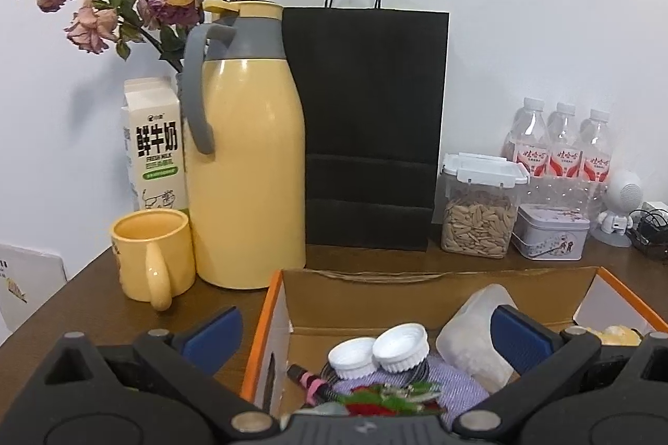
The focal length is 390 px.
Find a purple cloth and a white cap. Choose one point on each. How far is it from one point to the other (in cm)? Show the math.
Purple cloth: pixel (461, 392), depth ~ 24.3 cm
White cap: pixel (400, 347), depth ~ 26.3 cm
Offset in the image plane ~ 5.1 cm
Depth offset = 26.3 - 24.3 = 2.0 cm
Total distance = sqrt(offset in the image plane**2 + depth offset**2) = sqrt(5.1**2 + 2.0**2) = 5.5 cm
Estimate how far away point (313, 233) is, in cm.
54.9
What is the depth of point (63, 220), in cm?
68.3
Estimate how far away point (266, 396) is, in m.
0.23
